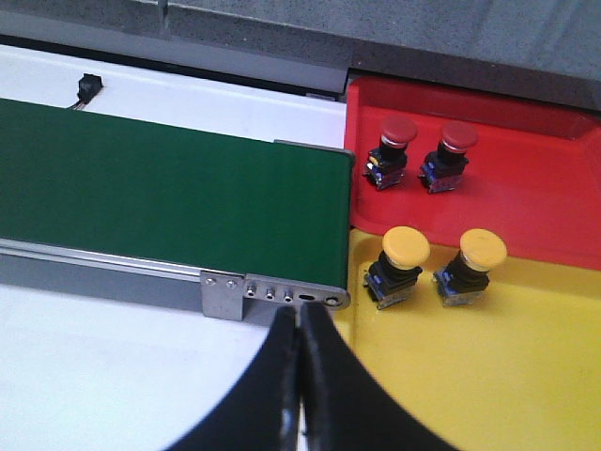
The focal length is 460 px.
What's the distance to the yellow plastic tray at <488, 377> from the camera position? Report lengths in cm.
approximately 37.9 cm
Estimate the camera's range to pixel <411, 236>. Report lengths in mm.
approximately 369 mm
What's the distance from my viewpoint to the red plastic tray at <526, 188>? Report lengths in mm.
approximately 529 mm
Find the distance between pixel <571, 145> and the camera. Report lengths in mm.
approximately 590 mm
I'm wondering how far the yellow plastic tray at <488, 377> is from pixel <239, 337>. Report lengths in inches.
approximately 8.1 in
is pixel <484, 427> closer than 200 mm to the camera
no
